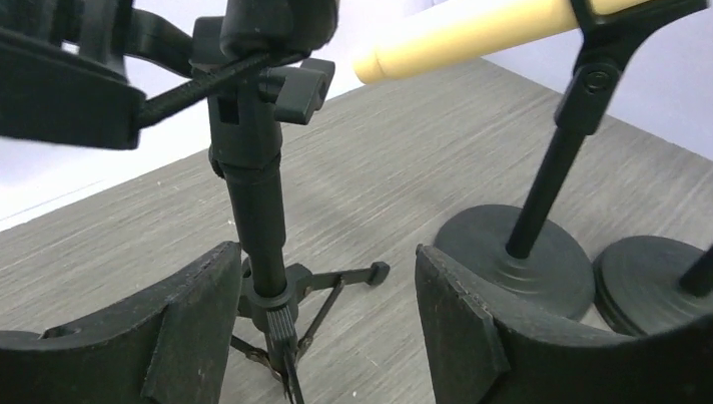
Given point (x=593, y=113) and the black tripod stand at (x=256, y=189), return the one farther from the camera.
Point (x=593, y=113).
Looking at this photo, what's the depth of point (x=555, y=152) (m)?
~0.246 m.
How far away does point (x=52, y=312) sit from the point where this was shot (m)?
~0.273 m.
From the camera, how far is point (x=472, y=33) (m)?
~0.214 m.
What depth would a depth sensor at the camera report for point (x=199, y=263) (m)?
~0.121 m.
Point (x=380, y=289) is less than 0.6 m from camera, true?
Yep.
What's the camera's distance to point (x=464, y=389) (m)?
~0.097 m.
